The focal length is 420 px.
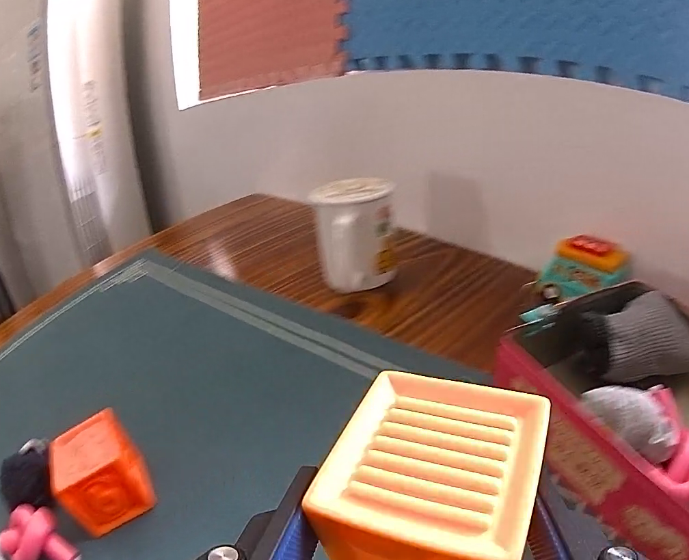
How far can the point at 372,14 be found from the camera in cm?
52.7

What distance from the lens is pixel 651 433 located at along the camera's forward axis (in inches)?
6.82

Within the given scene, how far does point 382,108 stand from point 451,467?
1.739ft

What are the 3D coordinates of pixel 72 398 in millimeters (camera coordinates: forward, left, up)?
(346, 279, -98)

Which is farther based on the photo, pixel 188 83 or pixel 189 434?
pixel 188 83

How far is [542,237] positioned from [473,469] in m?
0.396

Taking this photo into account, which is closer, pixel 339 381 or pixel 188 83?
pixel 339 381

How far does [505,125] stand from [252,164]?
58.6 cm

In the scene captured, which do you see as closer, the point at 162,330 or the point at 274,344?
the point at 274,344

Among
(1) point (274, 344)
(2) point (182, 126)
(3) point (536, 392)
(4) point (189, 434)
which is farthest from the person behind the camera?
(2) point (182, 126)

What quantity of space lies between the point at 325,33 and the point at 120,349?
544mm

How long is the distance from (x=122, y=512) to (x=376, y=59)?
0.605 meters

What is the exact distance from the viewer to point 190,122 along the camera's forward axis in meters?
1.057

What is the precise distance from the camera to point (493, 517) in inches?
2.88

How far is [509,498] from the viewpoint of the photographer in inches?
2.99

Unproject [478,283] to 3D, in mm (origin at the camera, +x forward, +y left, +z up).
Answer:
(428, -141, -2)

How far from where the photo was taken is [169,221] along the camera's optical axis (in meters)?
1.495

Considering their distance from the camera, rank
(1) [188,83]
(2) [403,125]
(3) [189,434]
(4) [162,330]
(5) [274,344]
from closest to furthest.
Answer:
(3) [189,434], (5) [274,344], (4) [162,330], (2) [403,125], (1) [188,83]

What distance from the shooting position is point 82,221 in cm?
110.7

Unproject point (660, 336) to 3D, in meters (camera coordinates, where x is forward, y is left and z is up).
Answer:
(0.241, -0.228, -0.031)

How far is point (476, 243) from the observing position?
1.634ft

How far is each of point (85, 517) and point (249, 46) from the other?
84.4cm

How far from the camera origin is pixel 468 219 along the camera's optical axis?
0.496 m
